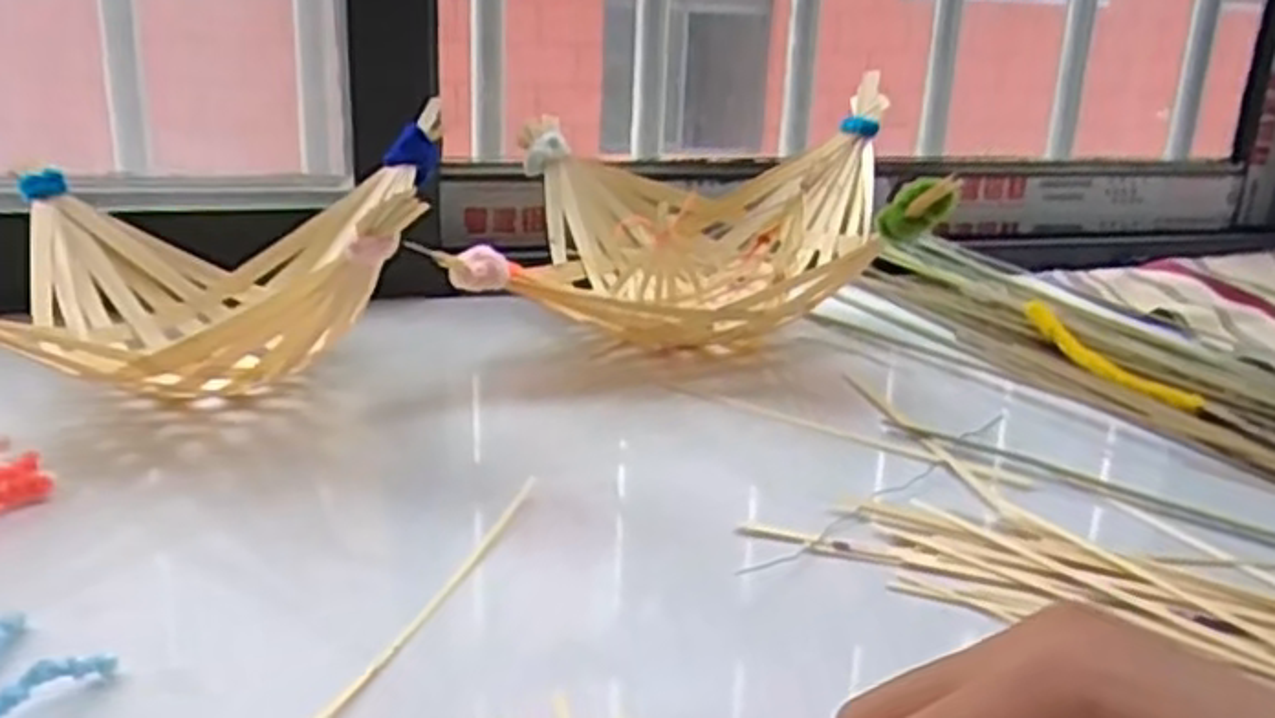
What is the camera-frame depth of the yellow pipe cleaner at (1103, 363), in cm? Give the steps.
Edge pixels: (1022, 309), (1195, 413)
Real size parallel to the image plane: about 9.9 cm
Apparent size = sqrt((1195 - 1022)^2 + (413 - 309)^2) = 202 px
Focal length: about 1130 px
Depth = focal length * real size / apparent size = 1130 * 9.9 / 202 = 55.4 cm
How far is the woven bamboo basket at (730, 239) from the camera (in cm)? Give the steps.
Edge pixels: (433, 261), (960, 183)
Real size parallel to the image plane: about 27.1 cm
Apparent size = sqrt((960 - 433)^2 + (261 - 183)^2) = 533 px
Depth = focal length * real size / apparent size = 1130 * 27.1 / 533 = 57.5 cm
